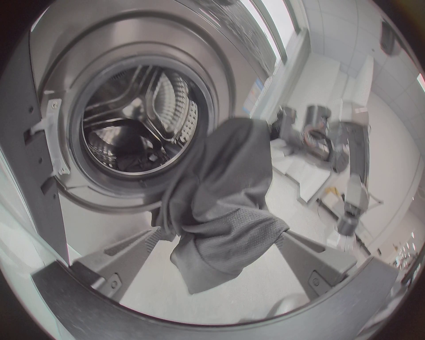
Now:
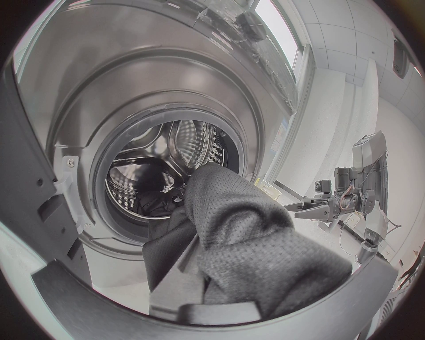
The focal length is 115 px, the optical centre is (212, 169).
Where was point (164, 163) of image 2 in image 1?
[142, 126]
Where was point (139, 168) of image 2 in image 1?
[117, 134]
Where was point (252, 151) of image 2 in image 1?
[224, 105]
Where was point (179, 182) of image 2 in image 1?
[158, 147]
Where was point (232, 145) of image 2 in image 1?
[201, 96]
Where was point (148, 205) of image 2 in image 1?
[125, 165]
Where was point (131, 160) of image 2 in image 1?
[109, 123]
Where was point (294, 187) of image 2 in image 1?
[275, 163]
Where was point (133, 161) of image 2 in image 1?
[112, 123]
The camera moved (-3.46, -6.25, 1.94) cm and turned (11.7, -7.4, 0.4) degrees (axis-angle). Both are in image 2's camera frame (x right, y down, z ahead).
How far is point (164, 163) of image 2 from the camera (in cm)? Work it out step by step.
Same point in image 1: (142, 126)
Lens distortion: too large to triangulate
Depth ≈ 46.9 cm
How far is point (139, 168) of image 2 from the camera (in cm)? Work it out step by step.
Same point in image 1: (117, 134)
Lens distortion: too large to triangulate
Depth ≈ 41.7 cm
